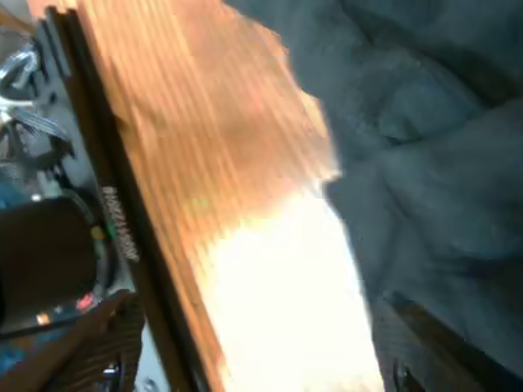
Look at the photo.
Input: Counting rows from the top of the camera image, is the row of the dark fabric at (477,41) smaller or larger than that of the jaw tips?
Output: smaller
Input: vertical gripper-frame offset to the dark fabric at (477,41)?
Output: up 0.052m
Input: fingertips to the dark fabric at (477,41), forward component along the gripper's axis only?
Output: 0.062m
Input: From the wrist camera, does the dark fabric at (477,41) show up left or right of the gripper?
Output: right
